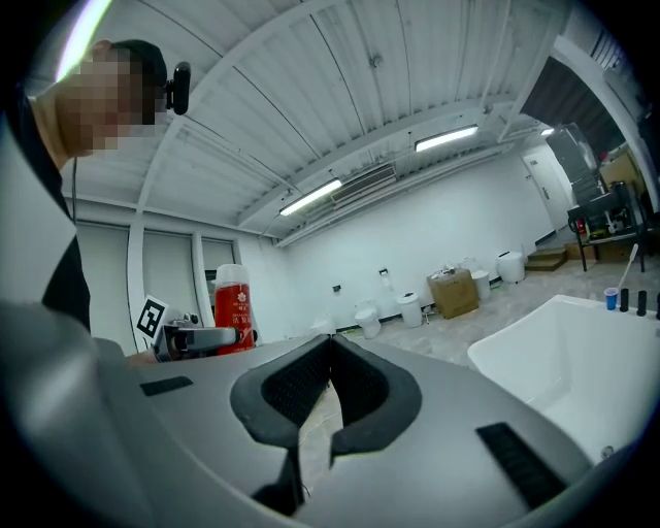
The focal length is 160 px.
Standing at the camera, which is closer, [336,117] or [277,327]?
[336,117]

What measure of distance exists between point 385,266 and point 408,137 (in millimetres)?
2499

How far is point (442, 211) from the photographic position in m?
2.804

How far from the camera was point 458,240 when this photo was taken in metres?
2.663

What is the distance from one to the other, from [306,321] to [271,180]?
3.322 meters

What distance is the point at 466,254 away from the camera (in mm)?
2585

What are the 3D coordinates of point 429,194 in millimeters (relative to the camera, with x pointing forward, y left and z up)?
(2920, -2136, 1379)

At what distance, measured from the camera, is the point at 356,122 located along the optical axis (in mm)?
1603

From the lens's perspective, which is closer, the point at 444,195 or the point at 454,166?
the point at 454,166

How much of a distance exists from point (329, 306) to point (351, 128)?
11.659 feet

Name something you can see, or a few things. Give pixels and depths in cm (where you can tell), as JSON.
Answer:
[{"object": "bottle", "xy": [234, 310], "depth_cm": 20.5}, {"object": "bathtub", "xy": [516, 356]}]

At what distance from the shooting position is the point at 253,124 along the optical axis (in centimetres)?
125.2

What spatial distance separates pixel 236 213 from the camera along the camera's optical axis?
2.666 meters

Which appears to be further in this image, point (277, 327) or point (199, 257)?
point (277, 327)

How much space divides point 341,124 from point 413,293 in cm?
300.9

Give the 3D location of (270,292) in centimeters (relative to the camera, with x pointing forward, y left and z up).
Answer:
(320.6, 132.0, -75.6)

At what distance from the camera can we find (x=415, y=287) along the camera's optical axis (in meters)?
2.997

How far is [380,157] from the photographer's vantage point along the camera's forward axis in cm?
239.8
